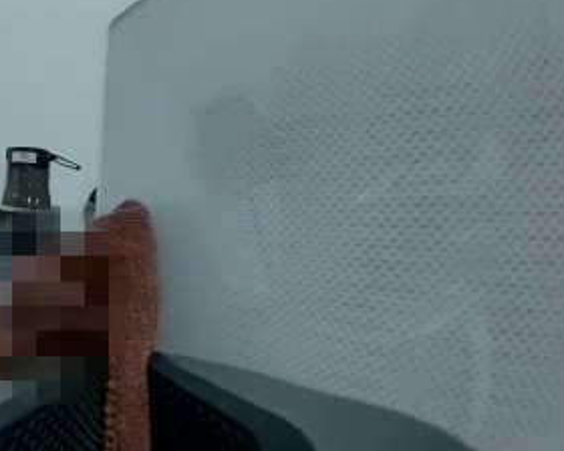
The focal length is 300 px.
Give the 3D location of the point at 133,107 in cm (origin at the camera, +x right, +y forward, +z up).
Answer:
(-6.3, 12.0, 5.4)

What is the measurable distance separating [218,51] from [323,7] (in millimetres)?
38

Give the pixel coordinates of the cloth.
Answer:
[113, 381]

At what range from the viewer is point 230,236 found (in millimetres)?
103

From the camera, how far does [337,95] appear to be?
85 millimetres

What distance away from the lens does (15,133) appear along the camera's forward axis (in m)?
0.356

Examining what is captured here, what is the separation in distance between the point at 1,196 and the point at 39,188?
0.077 meters

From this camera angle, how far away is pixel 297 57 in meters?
0.087

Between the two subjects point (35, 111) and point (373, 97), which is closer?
point (373, 97)

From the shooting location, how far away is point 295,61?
3.46 inches

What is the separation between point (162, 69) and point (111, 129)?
4.3cm

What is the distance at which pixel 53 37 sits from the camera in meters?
0.403

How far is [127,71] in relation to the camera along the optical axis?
120 millimetres

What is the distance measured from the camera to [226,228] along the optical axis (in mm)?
103

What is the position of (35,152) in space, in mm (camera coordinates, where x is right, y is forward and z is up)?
(-347, 332, 110)

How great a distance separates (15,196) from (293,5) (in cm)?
44.2

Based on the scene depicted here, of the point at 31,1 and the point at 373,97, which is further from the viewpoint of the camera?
the point at 31,1

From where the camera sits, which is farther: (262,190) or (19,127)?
(19,127)
